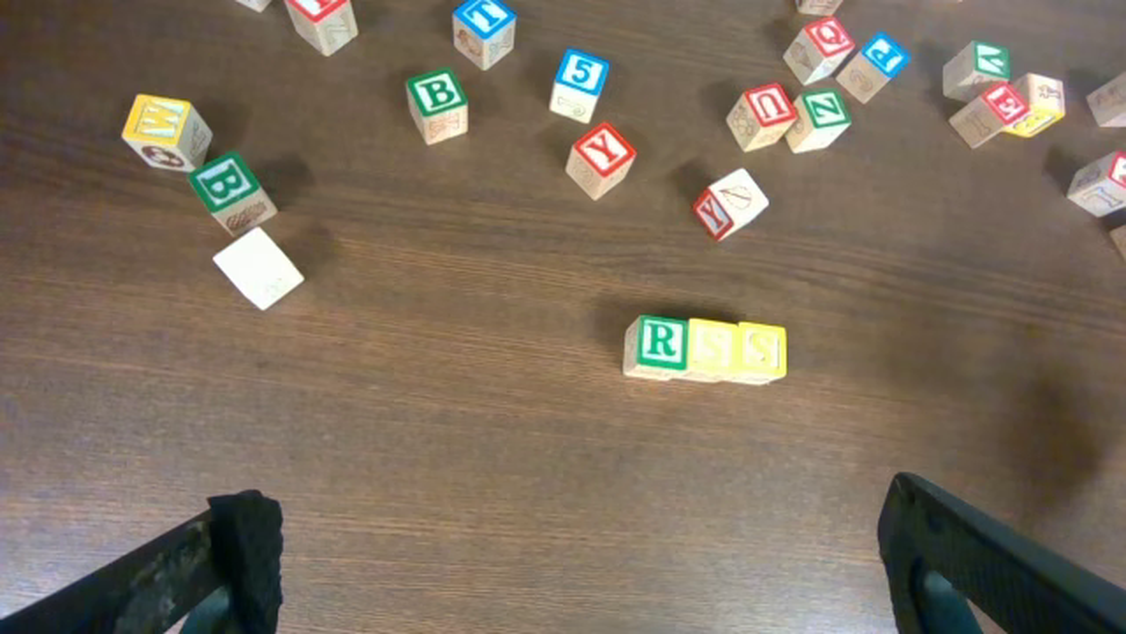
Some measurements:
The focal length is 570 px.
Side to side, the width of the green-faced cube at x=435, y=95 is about 0.04m.
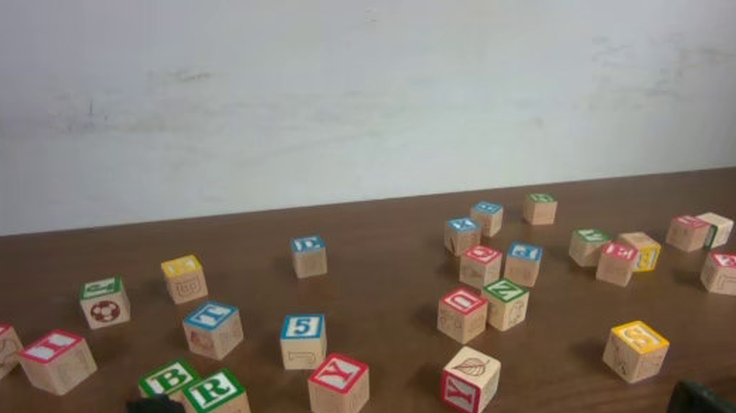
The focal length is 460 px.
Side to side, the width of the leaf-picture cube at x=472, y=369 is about 0.04m.
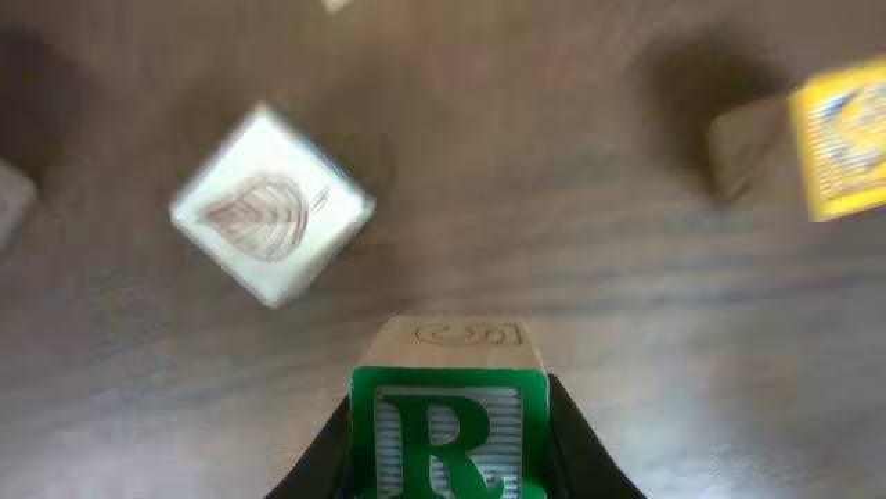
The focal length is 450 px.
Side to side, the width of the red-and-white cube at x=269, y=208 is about 0.03m.
